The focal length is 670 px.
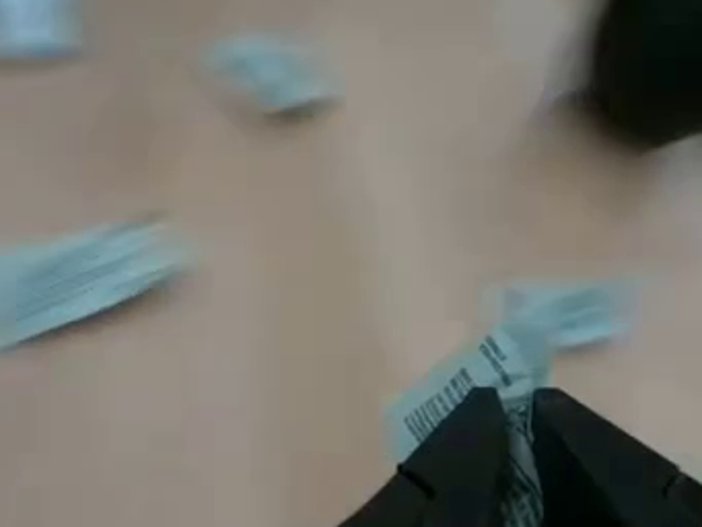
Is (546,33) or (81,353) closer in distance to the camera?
(81,353)

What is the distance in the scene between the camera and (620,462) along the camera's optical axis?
7.3 centimetres

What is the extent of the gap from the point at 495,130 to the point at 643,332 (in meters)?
0.142

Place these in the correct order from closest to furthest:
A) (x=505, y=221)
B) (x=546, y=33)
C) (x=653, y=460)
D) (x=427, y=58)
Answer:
(x=653, y=460), (x=505, y=221), (x=427, y=58), (x=546, y=33)

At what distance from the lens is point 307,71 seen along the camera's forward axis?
347mm

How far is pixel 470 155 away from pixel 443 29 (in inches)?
5.25

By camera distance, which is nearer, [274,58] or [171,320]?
[171,320]

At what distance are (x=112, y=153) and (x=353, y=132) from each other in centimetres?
10.9

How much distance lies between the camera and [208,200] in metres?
0.262

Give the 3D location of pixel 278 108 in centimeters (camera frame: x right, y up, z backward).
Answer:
(-3.2, 7.1, -31.8)

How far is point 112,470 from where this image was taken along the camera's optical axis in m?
0.183

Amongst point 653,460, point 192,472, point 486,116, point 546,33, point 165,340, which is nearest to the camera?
point 653,460

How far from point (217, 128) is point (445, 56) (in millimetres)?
177

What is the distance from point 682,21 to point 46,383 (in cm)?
33.4

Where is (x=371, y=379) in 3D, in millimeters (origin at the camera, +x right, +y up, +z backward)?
(8, -40, -228)

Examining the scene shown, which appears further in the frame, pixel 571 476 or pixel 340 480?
pixel 340 480

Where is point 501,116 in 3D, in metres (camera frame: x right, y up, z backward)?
(0.087, 0.085, -0.382)

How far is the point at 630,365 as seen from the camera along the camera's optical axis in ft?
0.893

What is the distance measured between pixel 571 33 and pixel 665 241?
0.233m

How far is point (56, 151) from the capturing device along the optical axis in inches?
10.08

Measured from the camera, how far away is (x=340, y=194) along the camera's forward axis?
28.9cm

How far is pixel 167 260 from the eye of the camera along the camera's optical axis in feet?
0.778

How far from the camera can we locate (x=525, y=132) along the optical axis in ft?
1.244
